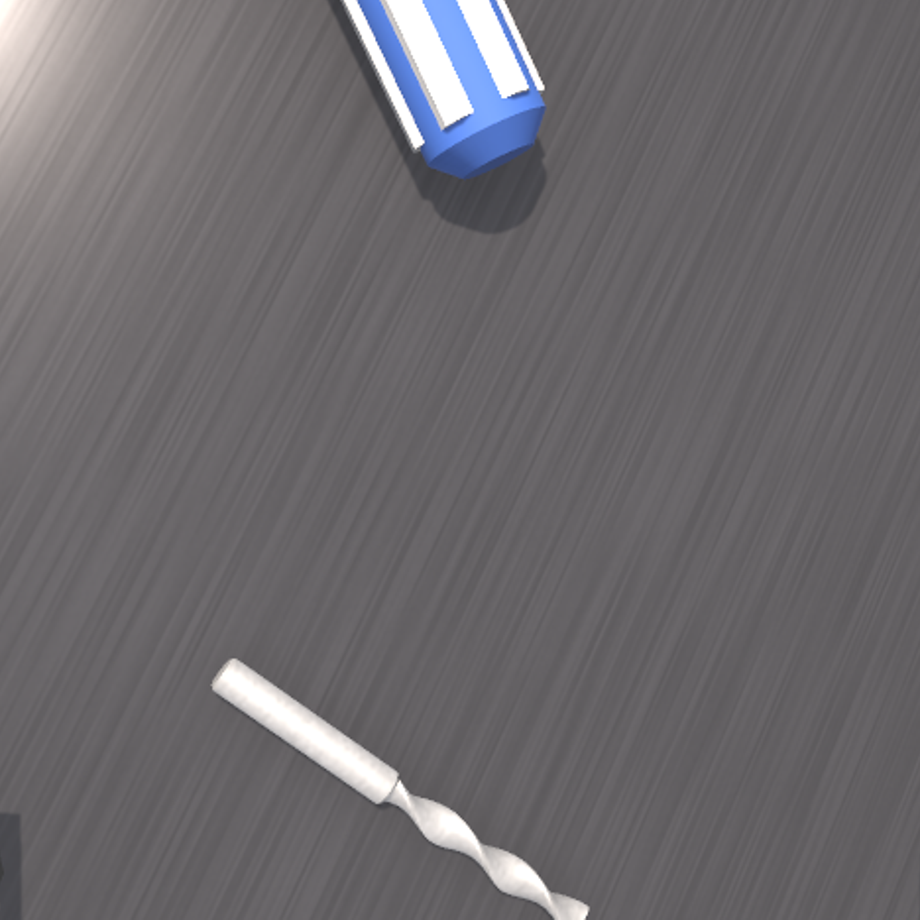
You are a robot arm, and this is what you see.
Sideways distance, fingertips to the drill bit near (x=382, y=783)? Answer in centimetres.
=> 1.4 cm to the left.
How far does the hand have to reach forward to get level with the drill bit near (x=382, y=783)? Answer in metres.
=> 0.012 m.
